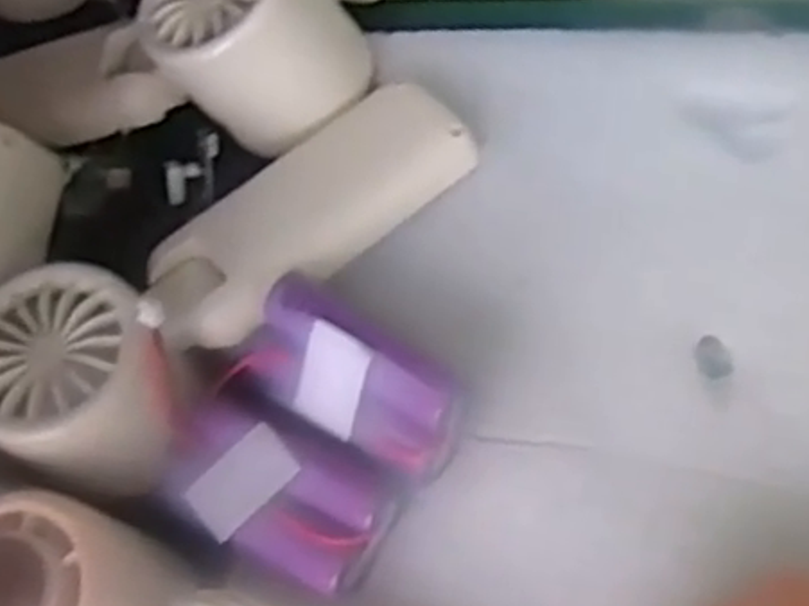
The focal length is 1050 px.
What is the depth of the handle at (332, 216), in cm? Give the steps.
Edge pixels: (166, 333), (461, 119)
Physical span ≈ 11.3 cm
Span in the image = √((461 − 166)² + (333 − 119)²) = 364 px
Distance from the camera = focal length × physical span / span in the image = 1050 × 11.3 / 364 = 32.6 cm
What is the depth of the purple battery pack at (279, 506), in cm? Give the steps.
Edge pixels: (176, 440), (379, 543)
Physical span ≈ 6.5 cm
Span in the image = √((379 − 176)² + (543 − 440)²) = 228 px
Distance from the camera = focal length × physical span / span in the image = 1050 × 6.5 / 228 = 29.9 cm
